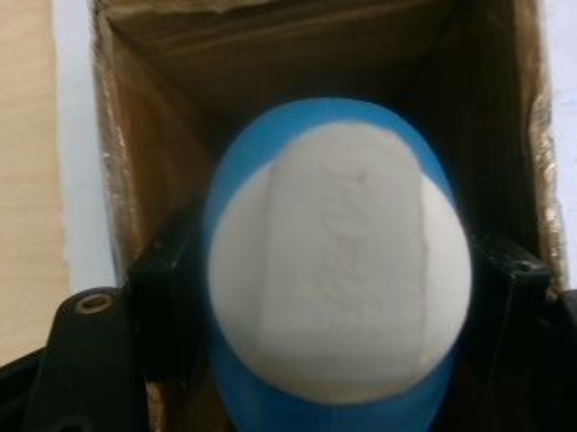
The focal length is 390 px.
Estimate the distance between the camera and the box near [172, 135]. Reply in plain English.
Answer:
About 13 centimeters from the camera.
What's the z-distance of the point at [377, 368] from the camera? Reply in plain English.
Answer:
Looks like 6 centimeters.
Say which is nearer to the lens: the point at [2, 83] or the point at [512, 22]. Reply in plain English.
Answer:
The point at [512, 22], I think.
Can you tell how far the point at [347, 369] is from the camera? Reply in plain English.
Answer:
It's about 6 centimeters away.
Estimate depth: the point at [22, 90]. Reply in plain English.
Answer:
About 29 centimeters from the camera.
